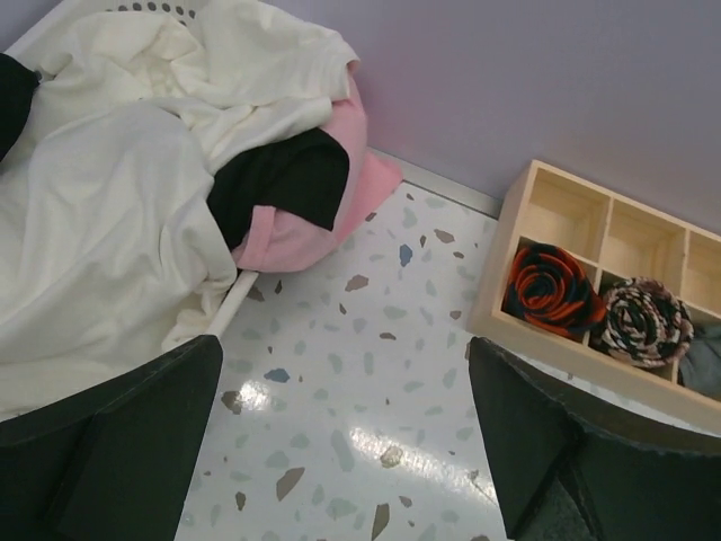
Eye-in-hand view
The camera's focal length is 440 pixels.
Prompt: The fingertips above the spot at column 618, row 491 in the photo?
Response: yes

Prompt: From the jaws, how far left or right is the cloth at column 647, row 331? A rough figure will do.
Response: 0.23 m right

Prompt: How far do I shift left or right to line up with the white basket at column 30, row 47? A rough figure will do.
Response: 0.24 m left

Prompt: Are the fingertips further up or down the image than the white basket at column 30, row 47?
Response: down

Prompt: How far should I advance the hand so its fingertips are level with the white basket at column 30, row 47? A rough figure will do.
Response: roughly 0.26 m

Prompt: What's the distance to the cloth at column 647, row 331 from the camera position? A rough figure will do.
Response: roughly 0.34 m

